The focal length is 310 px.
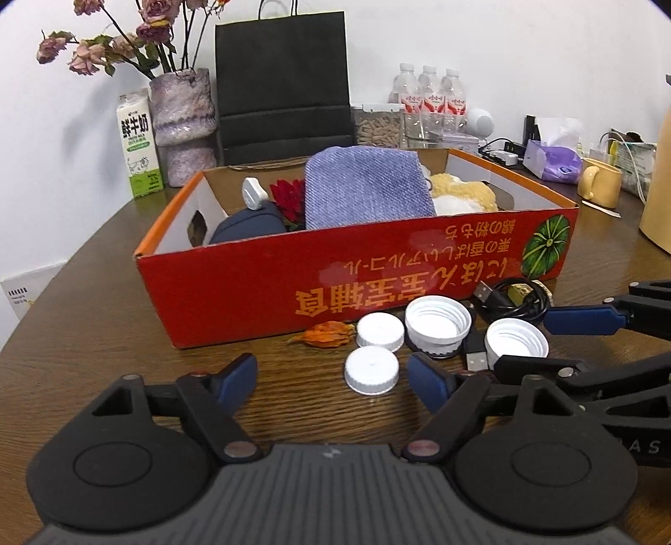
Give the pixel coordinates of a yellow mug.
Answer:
[600,187]

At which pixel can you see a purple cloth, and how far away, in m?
[365,189], 0.222 m

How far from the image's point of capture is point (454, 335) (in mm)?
170

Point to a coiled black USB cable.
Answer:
(512, 298)

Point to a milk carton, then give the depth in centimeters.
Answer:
[141, 147], 50.8 centimeters

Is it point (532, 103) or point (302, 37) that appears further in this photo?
point (532, 103)

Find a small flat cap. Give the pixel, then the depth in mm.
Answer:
(371, 371), 158 mm

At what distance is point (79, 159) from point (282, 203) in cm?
70.0

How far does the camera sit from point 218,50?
1.438 feet

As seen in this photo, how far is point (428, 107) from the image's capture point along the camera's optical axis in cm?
60.6

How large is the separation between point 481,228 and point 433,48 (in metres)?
0.67

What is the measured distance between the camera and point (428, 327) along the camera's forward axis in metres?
0.17

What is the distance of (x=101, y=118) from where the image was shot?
1.699 feet

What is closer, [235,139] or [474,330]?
[474,330]

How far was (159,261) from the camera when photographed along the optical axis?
0.15 metres

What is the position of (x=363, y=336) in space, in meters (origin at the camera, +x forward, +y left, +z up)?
(0.179, -0.018, -0.032)

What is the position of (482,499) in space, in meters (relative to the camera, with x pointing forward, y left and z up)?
(0.040, -0.026, -0.038)

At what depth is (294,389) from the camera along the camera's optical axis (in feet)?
0.53

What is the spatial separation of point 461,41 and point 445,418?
2.778 feet

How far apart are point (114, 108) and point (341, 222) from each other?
0.69 meters

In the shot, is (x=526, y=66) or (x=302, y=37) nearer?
(x=302, y=37)

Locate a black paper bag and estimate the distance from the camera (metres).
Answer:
[285,84], 0.496 metres

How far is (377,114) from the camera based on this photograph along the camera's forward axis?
0.55 m
